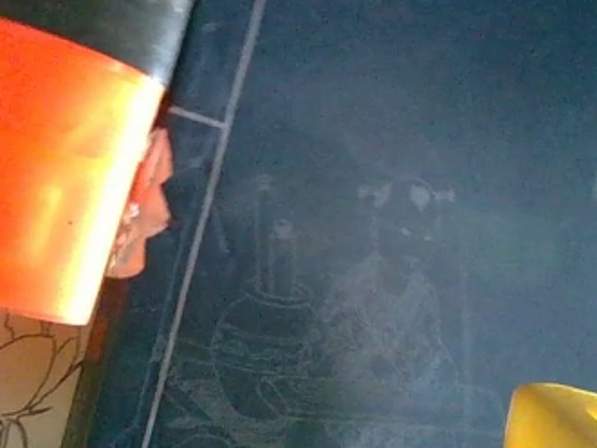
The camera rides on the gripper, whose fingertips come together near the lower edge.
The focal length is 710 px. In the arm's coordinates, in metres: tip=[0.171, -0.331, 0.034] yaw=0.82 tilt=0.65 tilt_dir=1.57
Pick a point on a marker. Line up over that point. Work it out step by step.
Marker: at (73, 42)
Where the gripper would land: (196, 399)
Error right in the picture: about -0.021 m
Error up in the picture: about 0.050 m
Picture right, in the arm's axes = (cos(yaw), sin(yaw)) = (cos(0.82), sin(0.82)) = (0.682, 0.731)
Picture up, in the arm's axes = (-sin(yaw), cos(yaw)) = (-0.731, 0.682)
Move = error right * picture right + error up * picture up = -0.021 * (0.682, 0.731) + 0.050 * (-0.731, 0.682) = (-0.051, 0.019) m
New position = tip + move = (0.171, -0.331) + (-0.051, 0.019) = (0.120, -0.312) m
Length of the move = sqrt((-0.051)^2 + 0.019^2) = 0.054 m
Lined up to begin with (within 0.02 m)? 0.054 >= 0.02, so no
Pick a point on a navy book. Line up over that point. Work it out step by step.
Navy book: at (451, 186)
Where the gripper would land: (196, 399)
Error right in the picture: about 0.046 m
Error up in the picture: about 0.030 m
Picture right, in the arm's axes = (cos(yaw), sin(yaw)) = (cos(0.82), sin(0.82)) = (0.682, 0.731)
Picture up, in the arm's axes = (-sin(yaw), cos(yaw)) = (-0.731, 0.682)
Move = error right * picture right + error up * picture up = 0.046 * (0.682, 0.731) + 0.030 * (-0.731, 0.682) = (0.009, 0.054) m
New position = tip + move = (0.171, -0.331) + (0.009, 0.054) = (0.180, -0.277) m
Length of the move = sqrt(0.009^2 + 0.054^2) = 0.055 m
Lined up to begin with (within 0.02 m)? 0.055 >= 0.02, so no
